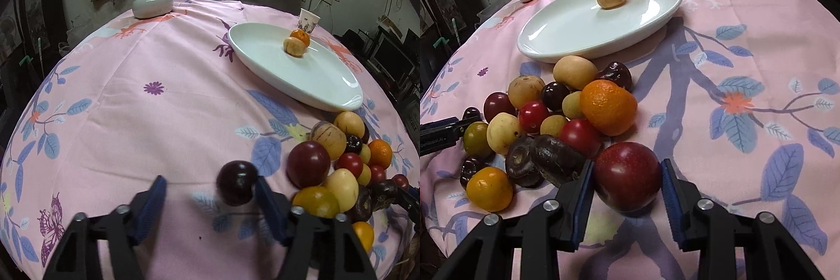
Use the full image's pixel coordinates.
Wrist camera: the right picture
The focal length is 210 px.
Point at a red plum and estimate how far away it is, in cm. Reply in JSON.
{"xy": [627, 176], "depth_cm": 9.9}
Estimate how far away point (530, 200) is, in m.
0.143
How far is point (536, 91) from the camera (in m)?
0.197
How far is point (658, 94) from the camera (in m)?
0.186
